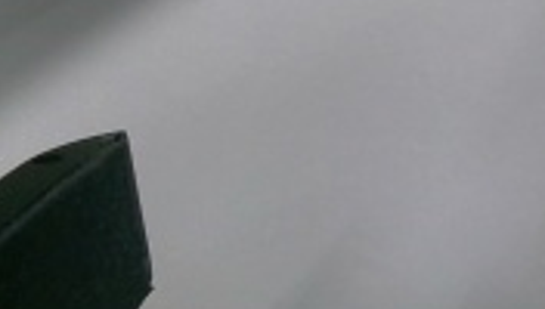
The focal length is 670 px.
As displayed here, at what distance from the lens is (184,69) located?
168mm

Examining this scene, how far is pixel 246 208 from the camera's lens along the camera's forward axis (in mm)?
145

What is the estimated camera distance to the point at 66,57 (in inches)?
6.91

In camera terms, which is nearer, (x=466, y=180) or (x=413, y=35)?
(x=466, y=180)

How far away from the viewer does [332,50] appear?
0.538 ft

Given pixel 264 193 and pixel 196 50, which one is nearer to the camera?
pixel 264 193

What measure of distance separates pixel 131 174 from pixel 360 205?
0.188 feet

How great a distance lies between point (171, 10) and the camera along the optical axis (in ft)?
0.587

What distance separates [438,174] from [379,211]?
1.5cm

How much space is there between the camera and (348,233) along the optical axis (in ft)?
0.453

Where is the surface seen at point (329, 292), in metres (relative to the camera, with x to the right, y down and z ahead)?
(0.012, 0.027, 0.132)

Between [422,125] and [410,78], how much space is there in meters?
0.013

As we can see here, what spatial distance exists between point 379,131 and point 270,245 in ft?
0.116

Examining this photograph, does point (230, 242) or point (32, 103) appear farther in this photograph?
point (32, 103)

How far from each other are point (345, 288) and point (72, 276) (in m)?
0.062

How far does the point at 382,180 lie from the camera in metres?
0.143

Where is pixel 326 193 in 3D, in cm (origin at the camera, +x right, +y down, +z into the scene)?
(1.2, 0.8, 14.4)

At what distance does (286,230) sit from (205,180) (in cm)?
2.2

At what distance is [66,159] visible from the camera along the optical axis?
9.3 cm

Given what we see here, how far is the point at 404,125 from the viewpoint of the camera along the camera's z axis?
15.0 centimetres

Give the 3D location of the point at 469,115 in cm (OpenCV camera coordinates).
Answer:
(4.5, -0.9, 14.8)
